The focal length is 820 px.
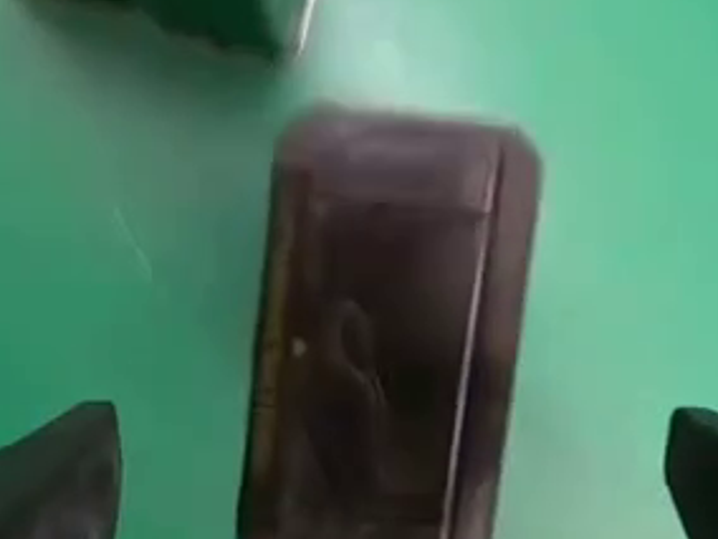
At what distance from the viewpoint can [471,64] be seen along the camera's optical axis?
17.6cm

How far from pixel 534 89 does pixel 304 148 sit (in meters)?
0.10

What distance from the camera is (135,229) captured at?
0.574 ft

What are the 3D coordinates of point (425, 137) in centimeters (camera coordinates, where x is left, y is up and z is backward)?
(-0.8, 1.5, -9.6)

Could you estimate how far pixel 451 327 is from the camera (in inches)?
3.78

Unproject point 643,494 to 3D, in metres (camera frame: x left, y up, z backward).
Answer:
(-0.064, -0.051, -0.185)

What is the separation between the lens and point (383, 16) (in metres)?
0.17

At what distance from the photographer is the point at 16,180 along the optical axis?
17.3cm

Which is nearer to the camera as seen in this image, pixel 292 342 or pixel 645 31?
pixel 292 342

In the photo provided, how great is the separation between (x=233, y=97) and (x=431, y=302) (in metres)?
0.10

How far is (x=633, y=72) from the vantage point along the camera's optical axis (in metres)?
0.18

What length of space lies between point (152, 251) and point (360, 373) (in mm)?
93

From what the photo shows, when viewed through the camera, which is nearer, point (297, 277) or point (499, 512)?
point (297, 277)

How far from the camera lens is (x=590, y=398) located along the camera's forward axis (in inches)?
7.19

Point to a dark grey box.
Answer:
[388, 353]

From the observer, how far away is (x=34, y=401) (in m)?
0.18

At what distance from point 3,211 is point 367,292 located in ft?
0.36
